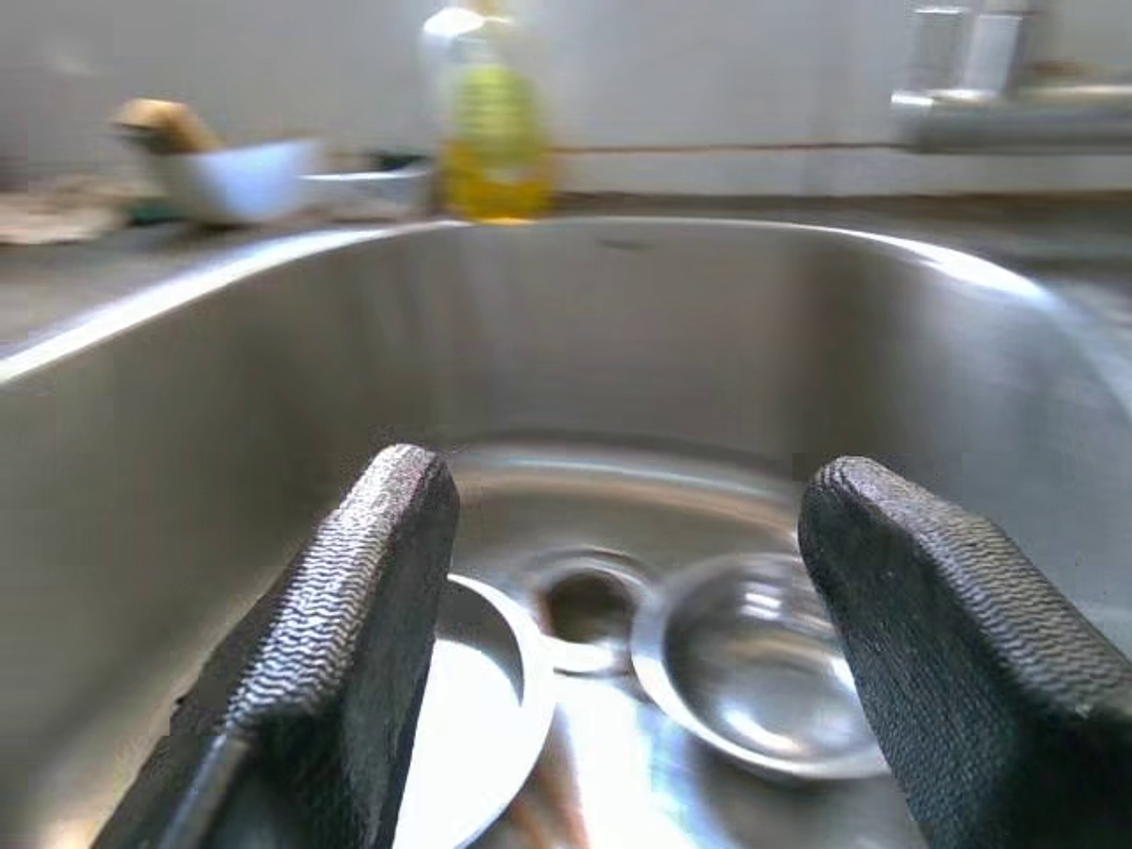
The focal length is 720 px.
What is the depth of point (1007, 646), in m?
0.061
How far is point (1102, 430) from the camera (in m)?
0.253
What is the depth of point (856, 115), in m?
0.449
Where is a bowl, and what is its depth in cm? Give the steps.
Pixel: (736, 655)
Endpoints: (701, 563), (783, 778)
Apparent size = sqrt((783 - 701)**2 + (778 - 563)**2) = 230 px
True size ~ 11.6 cm
Depth = focal length * true size / apparent size = 720 * 11.6 / 230 = 36.3 cm
